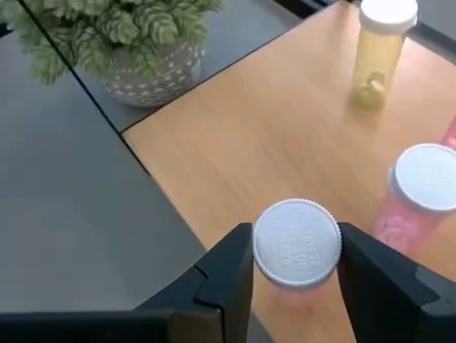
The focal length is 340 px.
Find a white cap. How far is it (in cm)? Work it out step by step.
Pixel: (296, 232)
Opposite edges: (260, 216), (330, 277)
Size in the image = sqrt((330 - 260)**2 + (277 - 216)**2) = 93 px
Actual size ~ 2.7 cm
Depth = focal length * actual size / size in the image = 340 * 2.7 / 93 = 9.9 cm
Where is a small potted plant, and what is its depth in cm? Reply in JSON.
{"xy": [119, 41], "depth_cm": 20.7}
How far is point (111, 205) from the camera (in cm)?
24.1
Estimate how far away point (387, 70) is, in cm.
18.0
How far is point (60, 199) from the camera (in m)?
0.25
